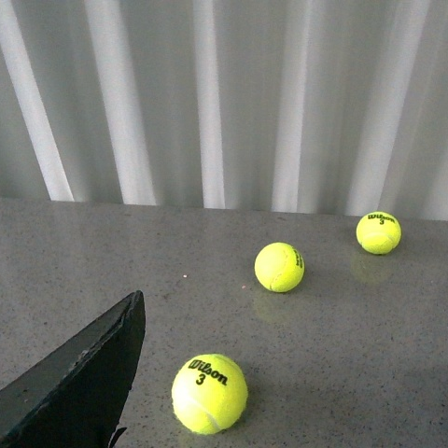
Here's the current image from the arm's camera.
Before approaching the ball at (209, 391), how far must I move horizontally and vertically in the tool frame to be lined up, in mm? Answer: Shift 52 mm left and 206 mm down.
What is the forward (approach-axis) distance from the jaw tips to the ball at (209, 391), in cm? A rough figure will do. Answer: The ball at (209, 391) is 13 cm ahead.
